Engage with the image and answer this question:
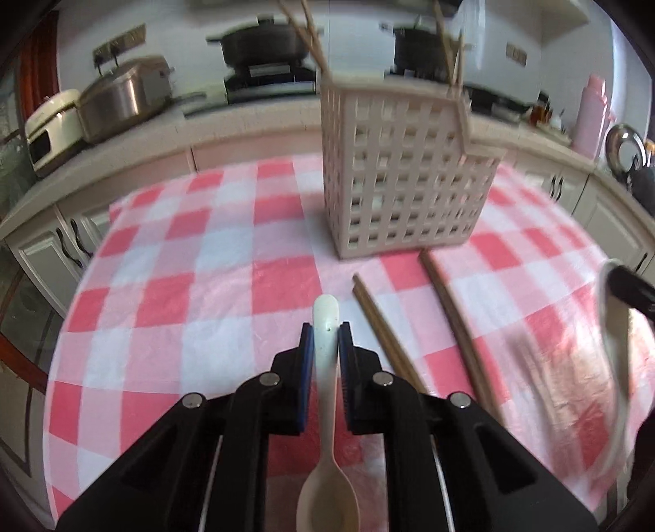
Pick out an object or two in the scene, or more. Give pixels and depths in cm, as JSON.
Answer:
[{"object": "checked cloth", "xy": [184, 295], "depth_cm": 19.7}, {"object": "cream spoon", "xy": [327, 413], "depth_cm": 11.1}, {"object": "basket", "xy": [403, 180], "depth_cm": 17.3}]

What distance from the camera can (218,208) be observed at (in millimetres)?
291

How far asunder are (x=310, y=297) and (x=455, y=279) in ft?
0.426

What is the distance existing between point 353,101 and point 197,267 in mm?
194

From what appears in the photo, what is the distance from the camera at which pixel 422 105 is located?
0.129 metres

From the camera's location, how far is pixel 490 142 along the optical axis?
416 millimetres

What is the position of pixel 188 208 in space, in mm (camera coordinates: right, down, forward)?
(-185, -82, 296)

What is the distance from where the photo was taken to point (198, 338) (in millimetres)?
168

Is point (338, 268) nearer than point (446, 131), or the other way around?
point (446, 131)

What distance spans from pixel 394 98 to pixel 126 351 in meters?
0.271

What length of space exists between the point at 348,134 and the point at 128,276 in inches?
10.01

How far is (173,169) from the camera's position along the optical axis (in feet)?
1.173

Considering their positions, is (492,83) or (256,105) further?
(492,83)

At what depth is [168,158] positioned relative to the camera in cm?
33.9

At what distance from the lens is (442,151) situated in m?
0.157

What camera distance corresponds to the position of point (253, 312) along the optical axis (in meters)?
0.187

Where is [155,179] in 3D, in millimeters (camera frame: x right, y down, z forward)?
(-307, -163, 357)

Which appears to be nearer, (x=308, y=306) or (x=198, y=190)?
(x=308, y=306)
